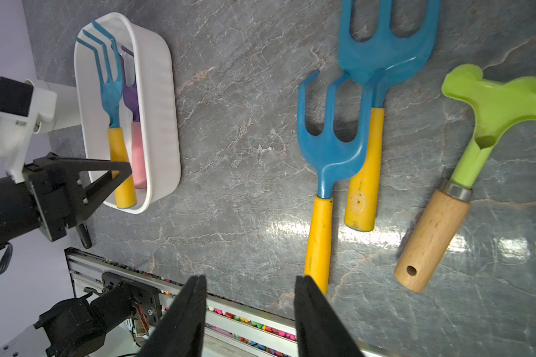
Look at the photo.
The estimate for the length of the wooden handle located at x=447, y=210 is 7.8 cm.
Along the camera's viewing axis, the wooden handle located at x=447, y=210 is 18.3 cm out.
